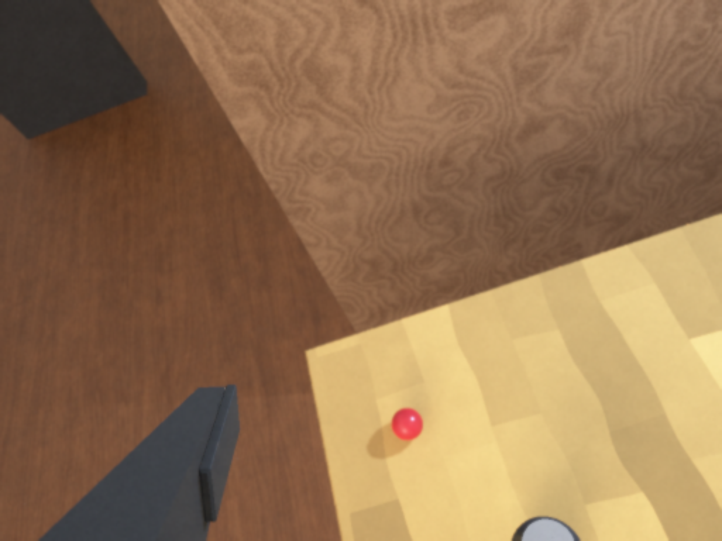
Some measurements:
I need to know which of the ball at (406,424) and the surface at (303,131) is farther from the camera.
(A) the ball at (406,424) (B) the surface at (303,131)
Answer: B
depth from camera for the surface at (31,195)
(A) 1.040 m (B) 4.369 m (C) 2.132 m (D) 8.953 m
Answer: C
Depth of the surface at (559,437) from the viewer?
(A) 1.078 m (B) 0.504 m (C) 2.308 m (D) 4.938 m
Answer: B
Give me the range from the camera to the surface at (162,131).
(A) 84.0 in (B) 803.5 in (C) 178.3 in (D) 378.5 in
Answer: A
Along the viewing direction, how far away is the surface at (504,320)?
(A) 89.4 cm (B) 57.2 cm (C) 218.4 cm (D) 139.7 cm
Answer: B
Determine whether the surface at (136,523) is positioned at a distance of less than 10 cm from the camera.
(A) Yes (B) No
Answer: A
